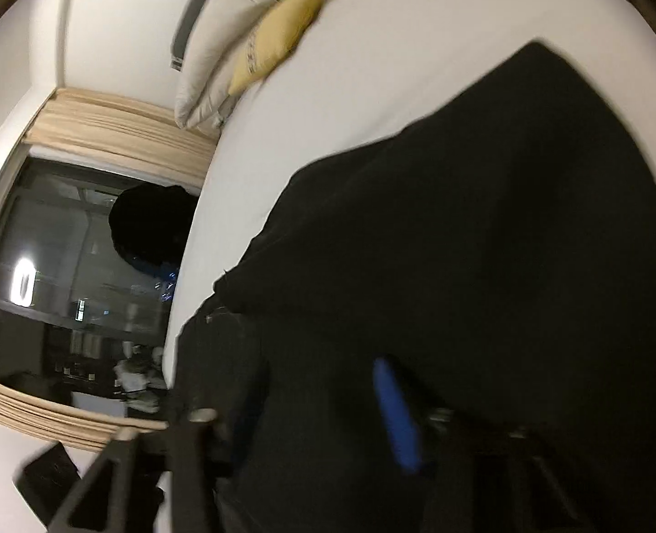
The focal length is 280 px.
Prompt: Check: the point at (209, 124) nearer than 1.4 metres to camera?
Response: No

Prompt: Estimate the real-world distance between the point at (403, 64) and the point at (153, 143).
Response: Roughly 2.67 metres

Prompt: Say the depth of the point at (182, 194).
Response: Roughly 1.87 metres

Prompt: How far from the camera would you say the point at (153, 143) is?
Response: Roughly 2.05 metres

